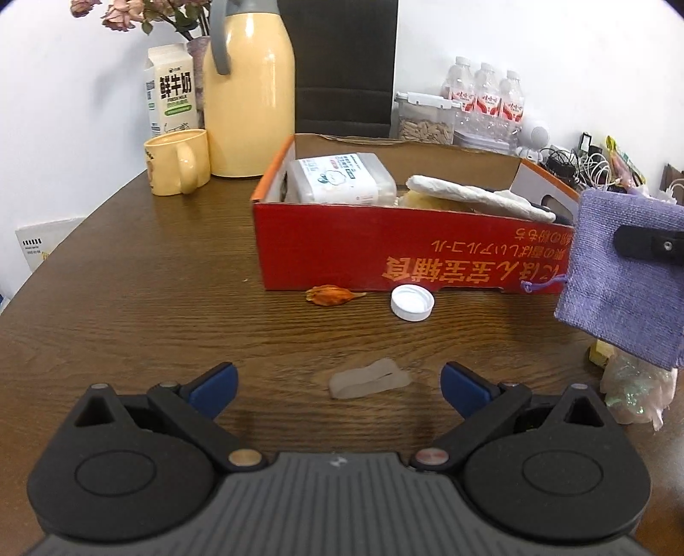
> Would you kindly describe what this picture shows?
A black gripper with blue pads reaches over a dark wooden table that holds a red box of items, a white bottle cap and a small clear plastic piece, while another black gripper at the right holds a purple cloth.
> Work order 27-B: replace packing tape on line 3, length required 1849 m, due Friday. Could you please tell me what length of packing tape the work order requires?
1849 m
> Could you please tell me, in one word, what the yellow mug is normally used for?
Drinking
> Say how far the spot at <580, 276> is from the spot at <239, 324>.
0.23 meters
> Give the 3D distance separating the brown table located at <149, 278> and the spot at <230, 96>.
0.28 meters
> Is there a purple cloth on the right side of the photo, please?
Yes, a purple cloth is on the right side, held up by a black gripper.
